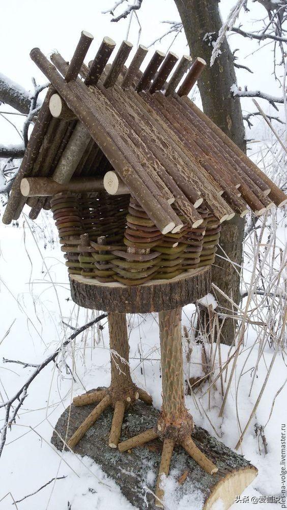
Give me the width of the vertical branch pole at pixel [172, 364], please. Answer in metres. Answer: 0.035 m
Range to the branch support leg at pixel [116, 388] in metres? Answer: 0.937 m
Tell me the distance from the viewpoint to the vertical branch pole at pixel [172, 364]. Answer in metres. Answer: 0.823 m
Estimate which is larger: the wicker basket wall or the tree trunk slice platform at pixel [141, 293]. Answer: the wicker basket wall
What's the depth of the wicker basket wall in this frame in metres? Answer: 0.676 m
